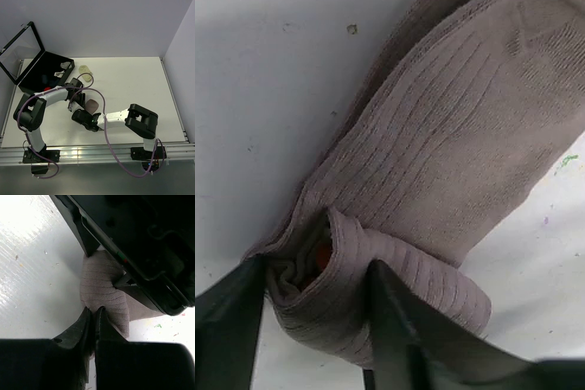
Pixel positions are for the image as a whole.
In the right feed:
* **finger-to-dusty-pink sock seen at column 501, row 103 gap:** 7.5 cm
